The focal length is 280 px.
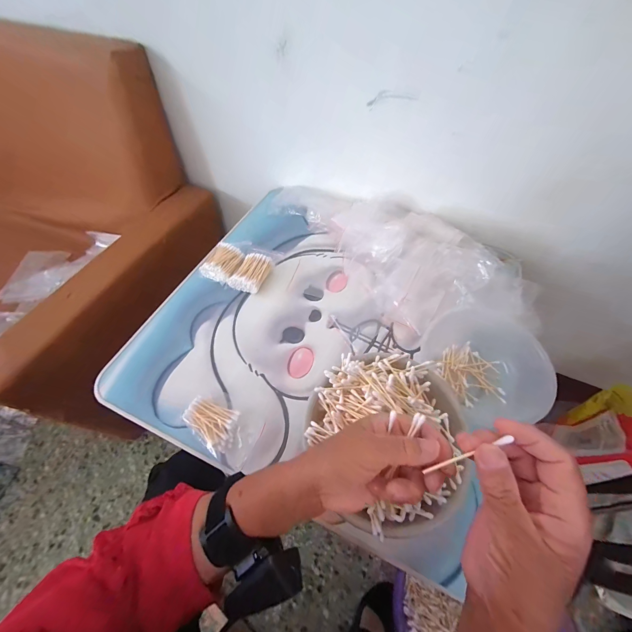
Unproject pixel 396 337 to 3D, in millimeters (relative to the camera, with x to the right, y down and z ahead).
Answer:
(133, 36, 461)

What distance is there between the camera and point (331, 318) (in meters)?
0.477

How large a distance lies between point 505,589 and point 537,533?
0.126 feet

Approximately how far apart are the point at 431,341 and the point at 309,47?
77.3 cm

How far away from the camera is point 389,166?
866 mm

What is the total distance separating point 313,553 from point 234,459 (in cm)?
56.2

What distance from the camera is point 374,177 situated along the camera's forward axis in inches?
35.00

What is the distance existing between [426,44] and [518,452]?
3.001 feet

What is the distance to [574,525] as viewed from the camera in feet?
0.551

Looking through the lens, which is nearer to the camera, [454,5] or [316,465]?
[316,465]

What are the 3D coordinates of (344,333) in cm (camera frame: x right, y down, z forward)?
(4.7, 2.8, 46.2)

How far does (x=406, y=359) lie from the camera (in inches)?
14.39

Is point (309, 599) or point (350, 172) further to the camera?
point (350, 172)

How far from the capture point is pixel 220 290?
50.1cm

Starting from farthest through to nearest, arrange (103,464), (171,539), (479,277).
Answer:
(103,464)
(479,277)
(171,539)

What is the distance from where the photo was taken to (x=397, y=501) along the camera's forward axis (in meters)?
0.213

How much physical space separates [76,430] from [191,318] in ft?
2.336

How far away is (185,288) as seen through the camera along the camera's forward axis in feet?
1.683

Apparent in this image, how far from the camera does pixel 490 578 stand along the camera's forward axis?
177 millimetres

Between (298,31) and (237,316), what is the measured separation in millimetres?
711

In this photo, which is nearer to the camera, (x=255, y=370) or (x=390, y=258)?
(x=255, y=370)

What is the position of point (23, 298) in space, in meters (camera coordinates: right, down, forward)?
(-0.774, -0.048, 0.738)

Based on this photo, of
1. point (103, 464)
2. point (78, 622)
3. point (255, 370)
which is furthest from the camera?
point (103, 464)
